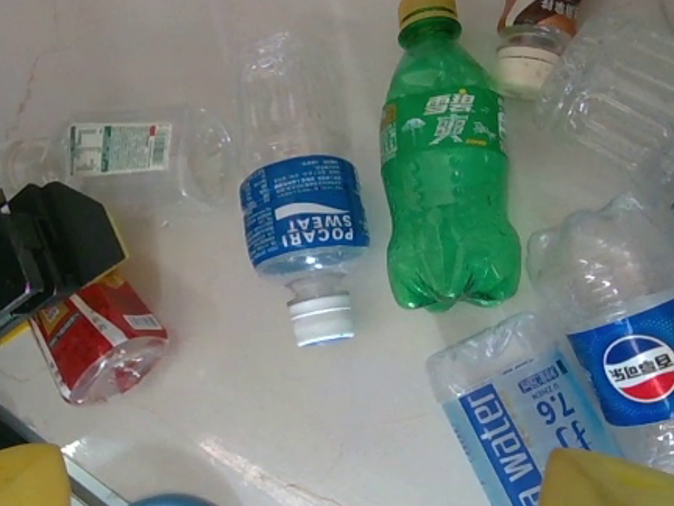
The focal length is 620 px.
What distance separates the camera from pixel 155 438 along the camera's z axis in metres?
0.37

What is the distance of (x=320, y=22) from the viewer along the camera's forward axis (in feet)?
1.23

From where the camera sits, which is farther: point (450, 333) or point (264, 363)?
point (264, 363)

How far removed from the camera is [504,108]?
1.074 ft

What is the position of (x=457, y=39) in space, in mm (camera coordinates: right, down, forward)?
(67, -118, 346)

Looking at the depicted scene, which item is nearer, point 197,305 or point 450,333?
point 450,333

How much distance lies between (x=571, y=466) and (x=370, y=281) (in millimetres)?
253

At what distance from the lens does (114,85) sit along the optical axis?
41.7cm

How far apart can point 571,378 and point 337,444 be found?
13.2cm

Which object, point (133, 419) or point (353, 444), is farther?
point (133, 419)

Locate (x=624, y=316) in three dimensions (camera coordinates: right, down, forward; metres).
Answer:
(0.113, 0.025, 0.247)

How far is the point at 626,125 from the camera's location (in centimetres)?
26.6

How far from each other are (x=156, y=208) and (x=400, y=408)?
0.20 meters

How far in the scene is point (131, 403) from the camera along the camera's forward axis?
1.228 feet

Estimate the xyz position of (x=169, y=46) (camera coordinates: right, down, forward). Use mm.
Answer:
(-113, -140, 408)

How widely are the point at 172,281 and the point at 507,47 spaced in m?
0.23

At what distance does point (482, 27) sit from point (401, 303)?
0.16 m

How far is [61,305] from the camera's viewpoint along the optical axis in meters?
0.32

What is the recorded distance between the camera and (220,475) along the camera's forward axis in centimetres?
34.9

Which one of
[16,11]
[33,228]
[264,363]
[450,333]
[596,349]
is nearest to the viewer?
[596,349]

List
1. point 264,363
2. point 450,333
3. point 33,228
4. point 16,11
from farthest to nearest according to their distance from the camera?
point 16,11
point 264,363
point 450,333
point 33,228

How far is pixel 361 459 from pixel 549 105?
0.20 metres

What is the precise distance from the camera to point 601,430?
251 millimetres
